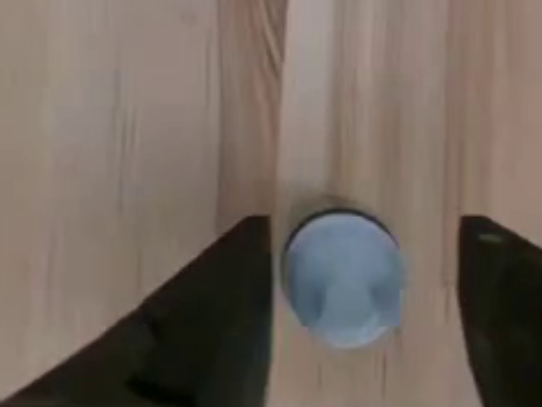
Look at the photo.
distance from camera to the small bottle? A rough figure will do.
0.10 meters
